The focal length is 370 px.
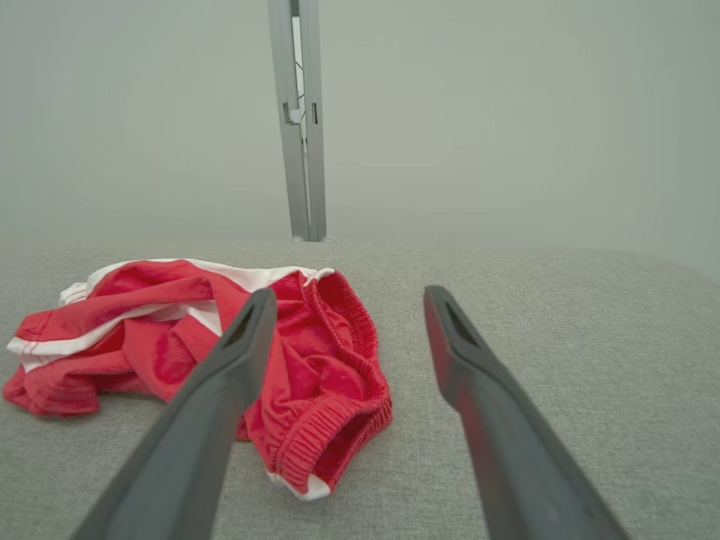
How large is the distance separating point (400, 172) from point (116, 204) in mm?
609

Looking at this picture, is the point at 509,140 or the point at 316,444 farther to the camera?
the point at 509,140

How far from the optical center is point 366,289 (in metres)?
0.355

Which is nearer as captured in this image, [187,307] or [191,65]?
[187,307]

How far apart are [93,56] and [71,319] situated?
0.619m

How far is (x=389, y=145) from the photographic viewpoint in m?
0.677

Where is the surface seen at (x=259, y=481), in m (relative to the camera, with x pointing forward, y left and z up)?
(0.197, 0.054, -0.114)

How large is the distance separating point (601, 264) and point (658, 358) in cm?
16.2

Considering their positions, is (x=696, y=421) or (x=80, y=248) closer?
(x=696, y=421)

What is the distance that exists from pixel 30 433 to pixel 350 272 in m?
0.280

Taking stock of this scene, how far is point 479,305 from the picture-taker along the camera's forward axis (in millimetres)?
338

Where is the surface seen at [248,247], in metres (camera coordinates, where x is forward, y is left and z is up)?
(0.443, 0.135, 0.027)

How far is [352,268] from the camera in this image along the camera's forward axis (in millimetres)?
394

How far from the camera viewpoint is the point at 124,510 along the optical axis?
0.165 feet

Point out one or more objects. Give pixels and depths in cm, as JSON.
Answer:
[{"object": "garment", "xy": [174, 352], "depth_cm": 21.5}]

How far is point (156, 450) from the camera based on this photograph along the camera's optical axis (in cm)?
5.9

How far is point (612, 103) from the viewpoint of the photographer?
0.621 m

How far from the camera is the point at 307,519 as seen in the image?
183 mm
